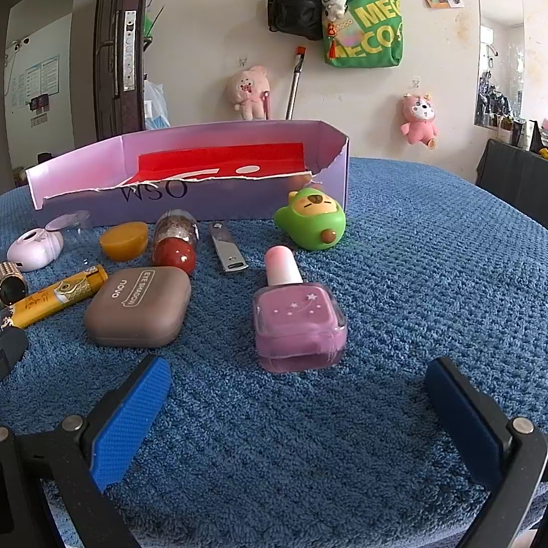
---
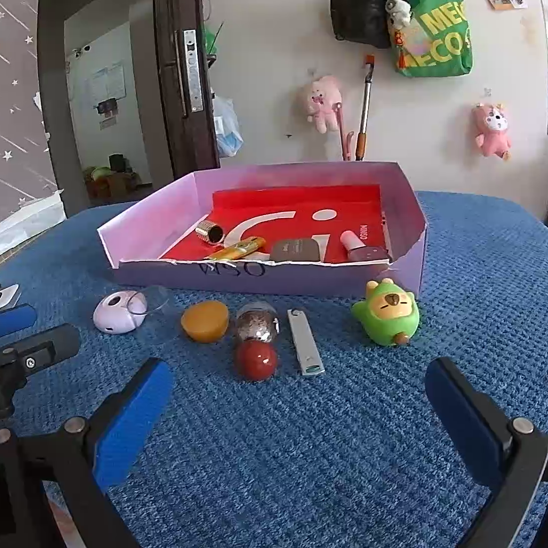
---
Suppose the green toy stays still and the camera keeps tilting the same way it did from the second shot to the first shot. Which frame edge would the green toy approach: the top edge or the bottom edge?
the top edge
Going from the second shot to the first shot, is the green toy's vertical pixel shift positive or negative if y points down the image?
negative
